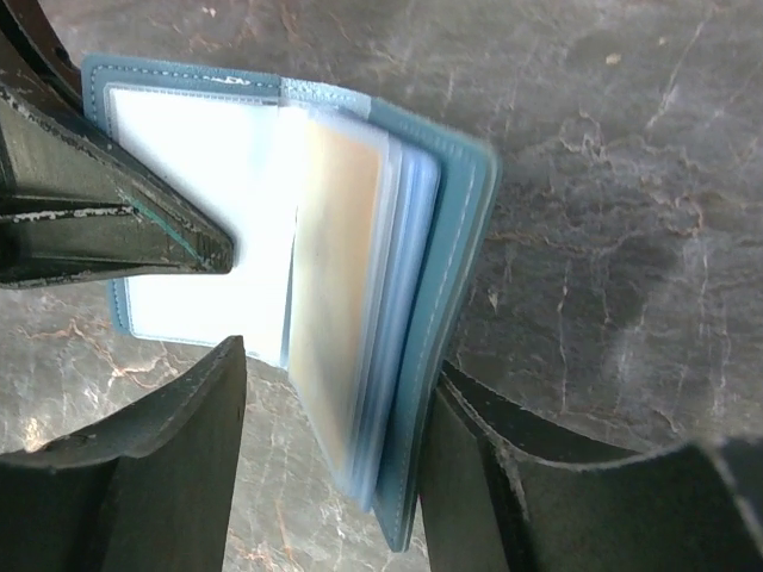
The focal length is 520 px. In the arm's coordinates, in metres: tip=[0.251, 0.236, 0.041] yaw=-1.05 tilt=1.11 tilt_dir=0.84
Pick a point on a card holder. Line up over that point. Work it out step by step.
Card holder: pixel (457, 161)
Going straight down, the gripper lands at: (324, 345)
Gap right in the picture ≈ 0.053 m
Gap up in the picture ≈ 0.033 m
Picture right, in the arm's axes = (cos(yaw), sin(yaw)) = (cos(-1.05), sin(-1.05)) = (0.498, -0.867)
Picture up, in the arm's axes = (-sin(yaw), cos(yaw)) = (0.867, 0.498)
Move = gap right × picture right + gap up × picture up = 0.053 × (0.498, -0.867) + 0.033 × (0.867, 0.498) = (0.055, -0.030) m
Goal = tip + move = (0.251, 0.236) + (0.055, -0.030) = (0.306, 0.206) m
Distance to move = √(0.055² + (-0.030)²) = 0.063 m
Already lined up (within 0.02 m)? 0.063 ≥ 0.02, so no
